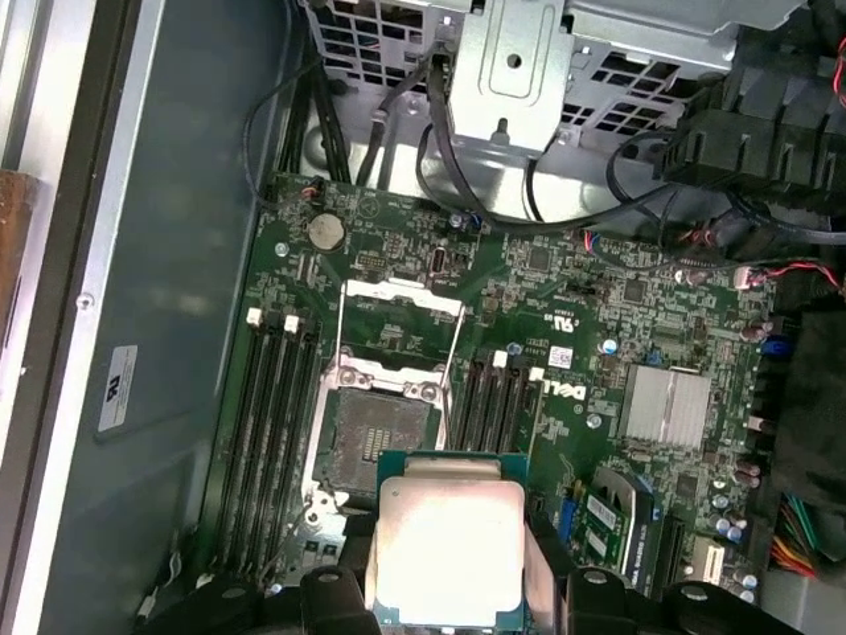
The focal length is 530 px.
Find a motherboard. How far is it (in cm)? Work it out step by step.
Pixel: (403, 327)
Opposite edges: (229, 369), (743, 463)
Apparent size = √((743 − 229)² + (463 − 369)²) = 523 px
True size ≈ 30.2 cm
Distance = focal length × true size ÷ apparent size = 530 × 30.2 ÷ 523 = 30.6 cm
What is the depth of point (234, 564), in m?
0.293
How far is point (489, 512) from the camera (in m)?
0.149
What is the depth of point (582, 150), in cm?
31.9
